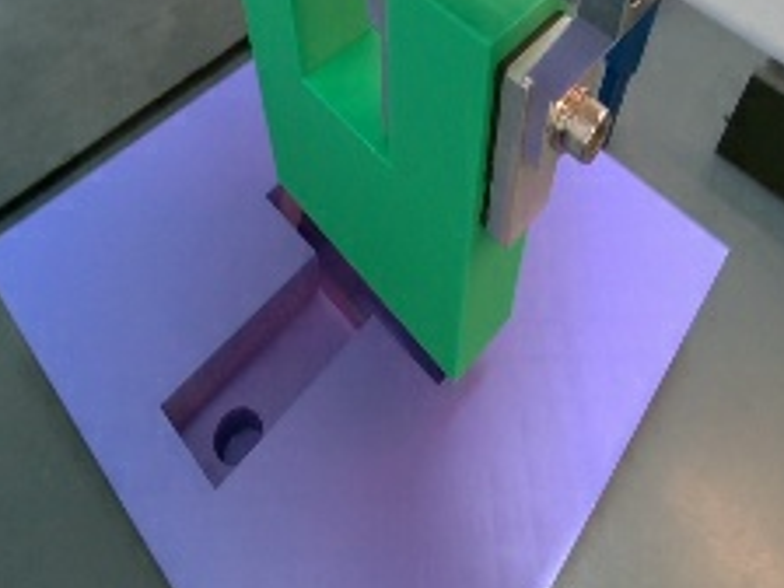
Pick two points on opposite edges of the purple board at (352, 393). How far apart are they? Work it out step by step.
Real size ≈ 24.3 cm
Edge pixels: (25, 222), (586, 516)
Apparent size = √((586 - 25)² + (516 - 222)²) = 633 px
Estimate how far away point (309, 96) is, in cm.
17.4
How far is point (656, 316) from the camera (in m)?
0.23
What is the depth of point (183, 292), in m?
0.22
